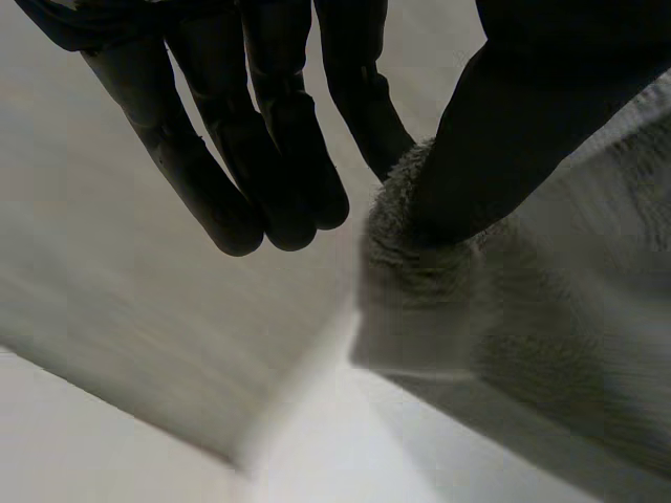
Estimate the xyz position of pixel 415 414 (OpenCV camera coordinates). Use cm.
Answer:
(7.8, 15.8, 40.5)

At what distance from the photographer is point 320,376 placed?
1.996 ft

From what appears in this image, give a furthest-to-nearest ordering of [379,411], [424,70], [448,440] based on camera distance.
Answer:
[424,70]
[379,411]
[448,440]

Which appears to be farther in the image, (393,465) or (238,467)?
(238,467)

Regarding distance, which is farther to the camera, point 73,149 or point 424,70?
point 424,70

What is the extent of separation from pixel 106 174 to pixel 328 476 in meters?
0.441

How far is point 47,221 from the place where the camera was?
49.3 cm

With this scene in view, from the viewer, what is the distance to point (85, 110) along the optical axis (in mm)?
482

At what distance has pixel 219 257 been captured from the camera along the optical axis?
0.561m

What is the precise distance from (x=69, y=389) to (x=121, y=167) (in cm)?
28.1

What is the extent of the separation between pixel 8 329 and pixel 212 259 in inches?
10.03

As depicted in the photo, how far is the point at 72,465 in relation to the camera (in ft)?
1.351

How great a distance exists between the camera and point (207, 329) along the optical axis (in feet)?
1.880

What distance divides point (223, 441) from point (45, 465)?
0.253 meters

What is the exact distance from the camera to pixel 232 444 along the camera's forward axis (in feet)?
2.013

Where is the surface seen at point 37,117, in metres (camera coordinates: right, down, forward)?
(-0.345, -0.158, 0.470)

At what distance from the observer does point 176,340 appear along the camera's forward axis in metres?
0.563

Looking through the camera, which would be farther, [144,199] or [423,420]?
[144,199]

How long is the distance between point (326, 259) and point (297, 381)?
0.636ft

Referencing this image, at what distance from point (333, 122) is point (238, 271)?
0.248m

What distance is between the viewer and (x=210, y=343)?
578 mm

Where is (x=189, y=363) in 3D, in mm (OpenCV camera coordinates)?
(-206, 152, 574)

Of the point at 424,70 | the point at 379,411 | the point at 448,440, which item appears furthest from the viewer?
the point at 424,70
